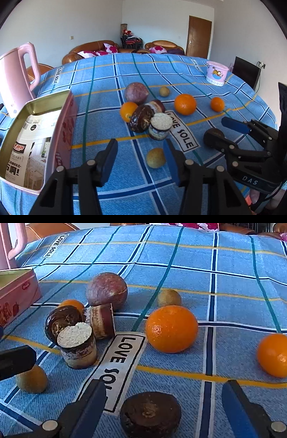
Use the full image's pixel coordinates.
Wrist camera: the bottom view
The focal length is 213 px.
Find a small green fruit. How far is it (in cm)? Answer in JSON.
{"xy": [169, 298], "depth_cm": 24.5}
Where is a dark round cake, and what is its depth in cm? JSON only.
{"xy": [150, 416], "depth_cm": 11.2}
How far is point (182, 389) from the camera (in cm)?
15.7
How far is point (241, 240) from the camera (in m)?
0.401
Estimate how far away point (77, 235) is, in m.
0.477
